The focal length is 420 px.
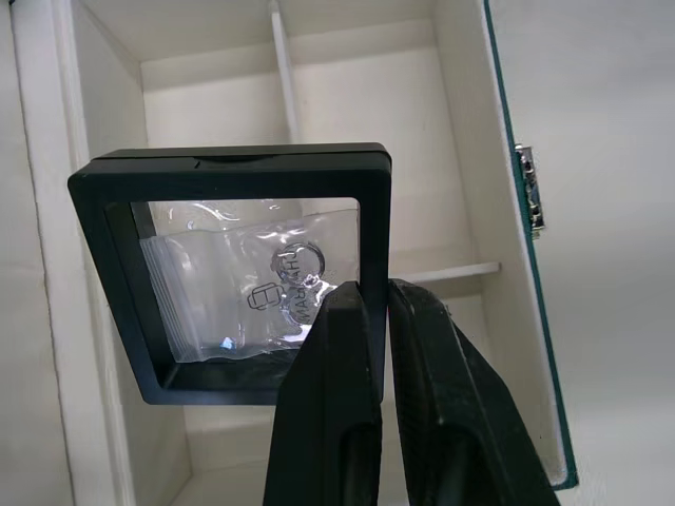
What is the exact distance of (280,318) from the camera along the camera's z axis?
0.372ft

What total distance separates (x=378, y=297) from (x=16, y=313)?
127mm

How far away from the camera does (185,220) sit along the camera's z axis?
0.105m

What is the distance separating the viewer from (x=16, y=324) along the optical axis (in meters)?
0.140

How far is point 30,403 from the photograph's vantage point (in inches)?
5.50

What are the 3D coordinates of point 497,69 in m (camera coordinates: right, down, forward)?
(0.061, -0.070, 0.157)

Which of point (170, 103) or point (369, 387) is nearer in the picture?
point (369, 387)

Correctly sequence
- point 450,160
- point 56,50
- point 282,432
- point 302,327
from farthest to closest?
1. point 450,160
2. point 56,50
3. point 302,327
4. point 282,432

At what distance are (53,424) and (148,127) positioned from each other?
0.476ft

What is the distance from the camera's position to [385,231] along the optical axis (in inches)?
3.72

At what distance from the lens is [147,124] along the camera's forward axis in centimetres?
21.6

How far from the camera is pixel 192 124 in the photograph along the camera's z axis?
0.220 m

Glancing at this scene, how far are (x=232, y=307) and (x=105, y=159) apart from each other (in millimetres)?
48

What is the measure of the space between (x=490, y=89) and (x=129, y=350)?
154mm

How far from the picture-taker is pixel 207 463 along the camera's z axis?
0.209 meters

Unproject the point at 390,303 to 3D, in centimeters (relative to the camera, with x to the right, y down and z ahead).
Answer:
(1.2, 1.2, 9.4)

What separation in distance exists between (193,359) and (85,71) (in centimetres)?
13.6

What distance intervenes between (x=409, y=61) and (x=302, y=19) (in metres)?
0.060

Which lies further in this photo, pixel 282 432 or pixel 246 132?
pixel 246 132

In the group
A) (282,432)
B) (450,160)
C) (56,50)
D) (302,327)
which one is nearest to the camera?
(282,432)

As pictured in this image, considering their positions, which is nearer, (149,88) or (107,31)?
(107,31)

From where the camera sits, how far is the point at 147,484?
172 millimetres

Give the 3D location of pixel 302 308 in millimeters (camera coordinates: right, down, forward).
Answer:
(-10, 15, 112)
